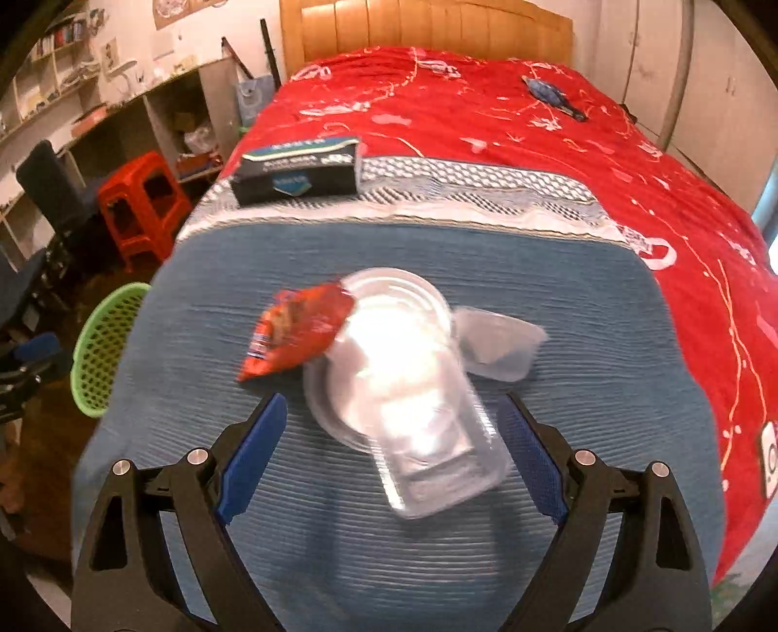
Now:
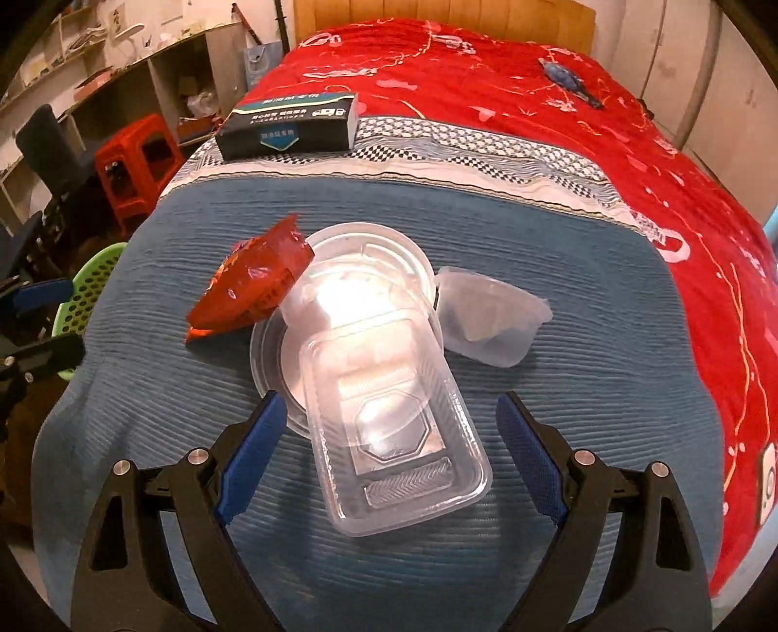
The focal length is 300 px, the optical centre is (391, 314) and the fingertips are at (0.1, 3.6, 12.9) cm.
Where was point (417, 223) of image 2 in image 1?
[429, 263]
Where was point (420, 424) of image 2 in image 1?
[451, 432]
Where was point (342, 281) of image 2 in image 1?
[372, 320]
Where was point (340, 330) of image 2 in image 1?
[376, 363]
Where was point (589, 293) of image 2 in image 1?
[581, 310]
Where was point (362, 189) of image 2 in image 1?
[376, 233]
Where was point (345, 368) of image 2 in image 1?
[385, 393]
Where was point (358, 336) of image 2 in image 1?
[392, 366]
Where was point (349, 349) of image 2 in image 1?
[386, 377]
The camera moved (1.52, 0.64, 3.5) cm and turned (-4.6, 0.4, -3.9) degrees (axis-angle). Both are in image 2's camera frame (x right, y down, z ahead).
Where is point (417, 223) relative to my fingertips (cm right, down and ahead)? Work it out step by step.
Same point in image 1: (429, 263)
Lens distortion: too large to triangulate
Estimated depth ≈ 23.3 cm
Right of the camera ≈ 2.1 cm
Down from the camera ≈ -7.3 cm
From the fingertips = (right, down, depth) - fingertips = (2.1, -7.3, 23.3) - (0.1, 3.6, 12.9) = (2.0, -10.9, 10.4) cm
Between the fingers? no
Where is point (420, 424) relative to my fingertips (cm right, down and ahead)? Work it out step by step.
Same point in image 1: (451, 432)
Lens distortion: too large to triangulate
Estimated depth ≈ 12.6 cm
Right of the camera ≈ 1.3 cm
Down from the camera ≈ 4.9 cm
From the fingertips = (right, down, depth) - fingertips = (1.3, 4.9, 12.6) - (0.1, 3.6, 12.9) = (1.2, 1.3, -0.3) cm
Between the fingers? maybe
